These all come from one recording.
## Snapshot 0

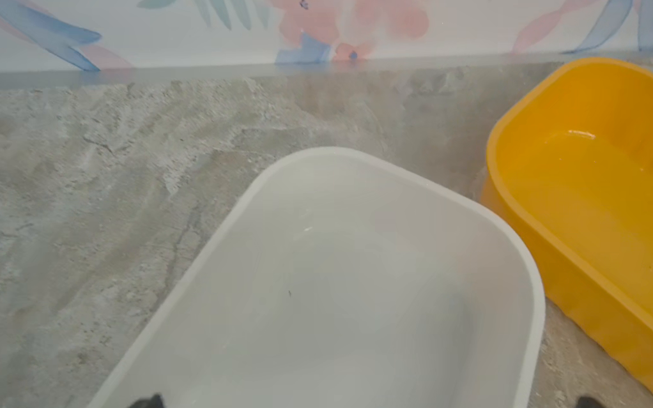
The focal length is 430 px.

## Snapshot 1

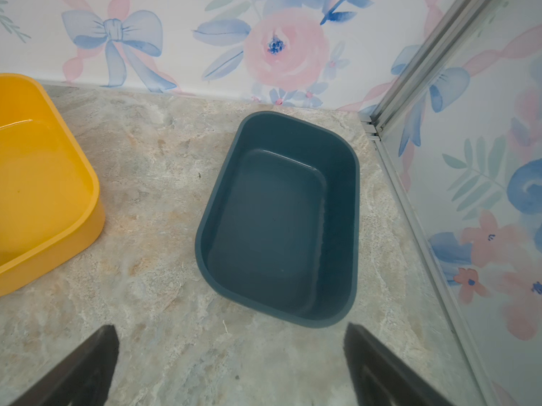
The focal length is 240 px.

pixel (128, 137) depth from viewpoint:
13.2in.
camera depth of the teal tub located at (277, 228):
13.1in.
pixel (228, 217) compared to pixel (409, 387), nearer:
Pixel (409, 387).
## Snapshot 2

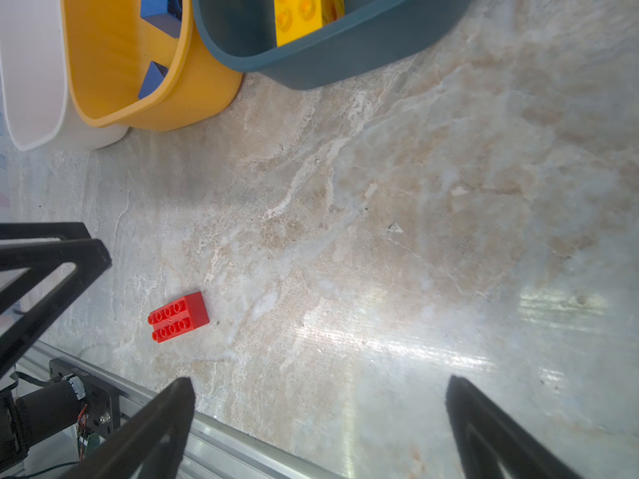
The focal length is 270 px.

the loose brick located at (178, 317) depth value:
10.4in.
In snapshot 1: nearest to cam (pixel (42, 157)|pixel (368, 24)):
Pixel (42, 157).
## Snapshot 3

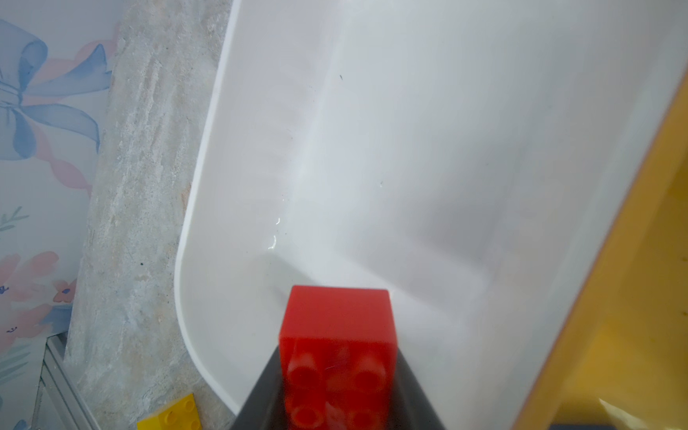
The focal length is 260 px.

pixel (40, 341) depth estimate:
15.8in.
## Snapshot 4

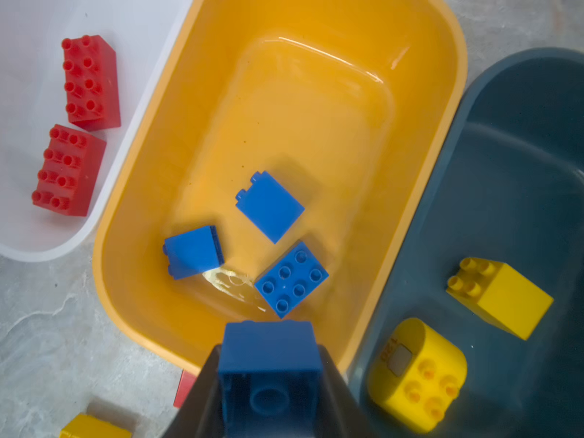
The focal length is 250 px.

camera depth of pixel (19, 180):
7.7in.
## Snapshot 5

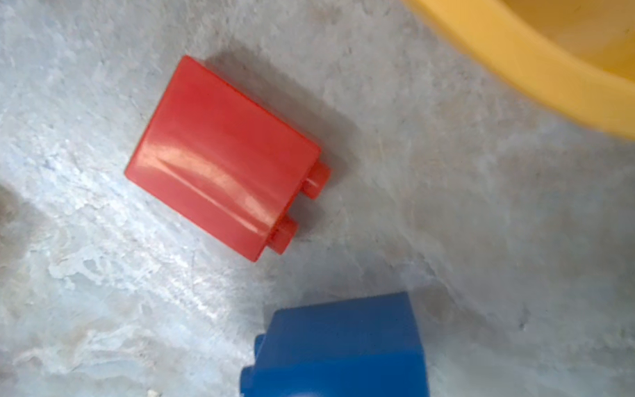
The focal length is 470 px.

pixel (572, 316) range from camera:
5.0in.
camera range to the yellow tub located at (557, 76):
2.1in.
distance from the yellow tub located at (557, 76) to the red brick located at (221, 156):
3.0in.
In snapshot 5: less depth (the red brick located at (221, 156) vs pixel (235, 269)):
The red brick located at (221, 156).
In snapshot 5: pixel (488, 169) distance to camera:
4.8in.
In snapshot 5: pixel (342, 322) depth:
4.6in.
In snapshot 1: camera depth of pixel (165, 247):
10.9in.
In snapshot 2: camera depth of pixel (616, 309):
5.2in.
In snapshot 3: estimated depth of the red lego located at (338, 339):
2.7in.
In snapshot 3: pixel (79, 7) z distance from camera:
12.1in.
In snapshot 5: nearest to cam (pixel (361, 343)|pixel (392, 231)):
Pixel (361, 343).
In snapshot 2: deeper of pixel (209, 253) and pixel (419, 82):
Pixel (209, 253).
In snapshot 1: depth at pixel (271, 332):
10.7in.
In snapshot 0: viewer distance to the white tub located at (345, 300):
10.5in.
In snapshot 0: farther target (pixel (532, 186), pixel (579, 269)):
Pixel (532, 186).
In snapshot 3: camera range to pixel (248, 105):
5.8in.
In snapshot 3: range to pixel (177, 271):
5.9in.
